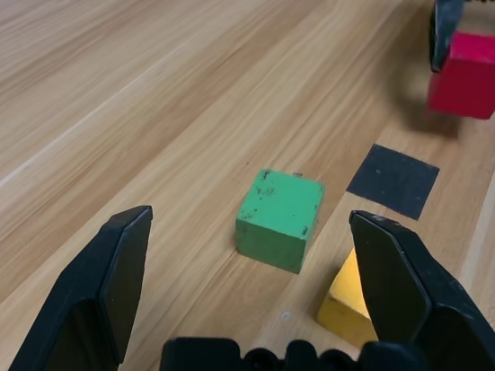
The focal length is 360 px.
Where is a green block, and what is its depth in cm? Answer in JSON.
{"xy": [281, 217], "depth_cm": 19.1}
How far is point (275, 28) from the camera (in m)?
0.392
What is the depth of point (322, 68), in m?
0.339
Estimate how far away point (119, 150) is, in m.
0.291
